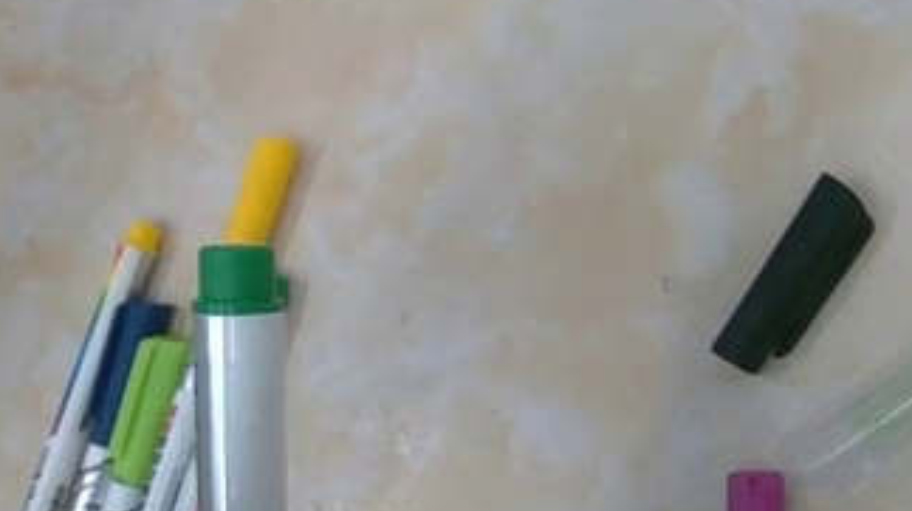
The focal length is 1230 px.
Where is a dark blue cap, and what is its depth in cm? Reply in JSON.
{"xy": [142, 317], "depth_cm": 32.6}
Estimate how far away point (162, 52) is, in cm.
34.7
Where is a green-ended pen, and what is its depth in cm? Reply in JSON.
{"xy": [241, 311], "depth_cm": 13.2}
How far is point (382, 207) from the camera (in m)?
0.304
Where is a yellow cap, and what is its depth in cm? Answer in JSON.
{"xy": [266, 176], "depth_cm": 31.2}
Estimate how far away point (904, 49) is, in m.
0.248
